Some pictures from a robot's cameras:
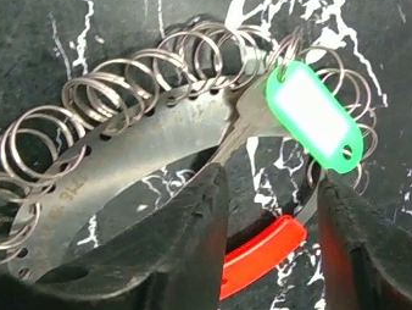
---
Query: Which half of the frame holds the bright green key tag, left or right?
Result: Right
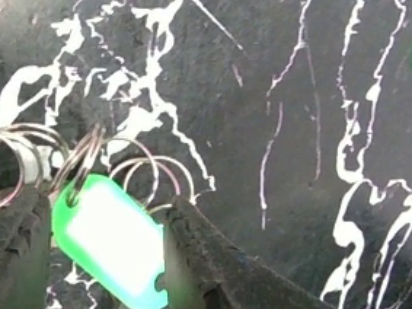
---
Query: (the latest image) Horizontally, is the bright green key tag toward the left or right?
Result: Left
